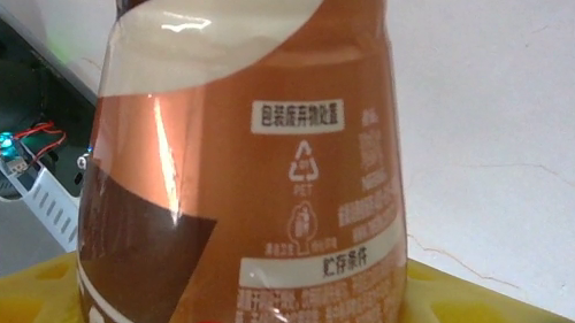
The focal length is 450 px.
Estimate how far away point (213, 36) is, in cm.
5.2
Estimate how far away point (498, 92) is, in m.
0.24
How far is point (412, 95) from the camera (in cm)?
26.1
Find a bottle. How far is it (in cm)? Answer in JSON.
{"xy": [243, 240], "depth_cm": 5.2}
